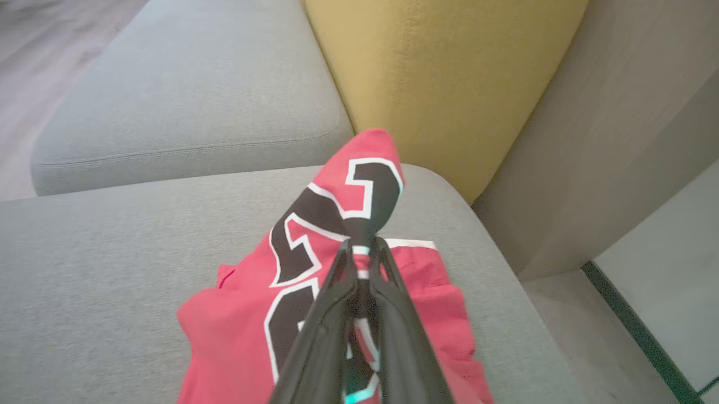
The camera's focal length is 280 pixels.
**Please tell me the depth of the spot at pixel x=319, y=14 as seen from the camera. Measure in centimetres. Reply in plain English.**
I'd estimate 80.8 cm.

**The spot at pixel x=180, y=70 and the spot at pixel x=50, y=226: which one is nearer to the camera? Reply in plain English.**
The spot at pixel x=50, y=226 is nearer.

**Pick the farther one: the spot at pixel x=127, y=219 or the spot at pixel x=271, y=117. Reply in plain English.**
The spot at pixel x=271, y=117, it's more distant.

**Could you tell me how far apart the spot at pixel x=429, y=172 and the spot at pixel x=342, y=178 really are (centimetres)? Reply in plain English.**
approx 35.2 cm

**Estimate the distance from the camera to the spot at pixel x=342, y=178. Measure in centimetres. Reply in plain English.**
The spot at pixel x=342, y=178 sits about 10.8 cm away.

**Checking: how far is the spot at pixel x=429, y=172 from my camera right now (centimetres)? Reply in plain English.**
About 43.4 cm from the camera.

